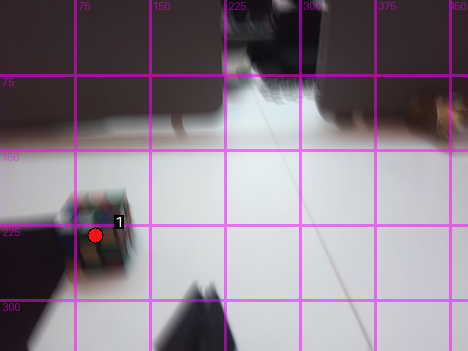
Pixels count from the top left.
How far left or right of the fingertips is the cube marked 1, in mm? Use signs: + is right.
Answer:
-129
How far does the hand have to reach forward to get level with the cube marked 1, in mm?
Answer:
173
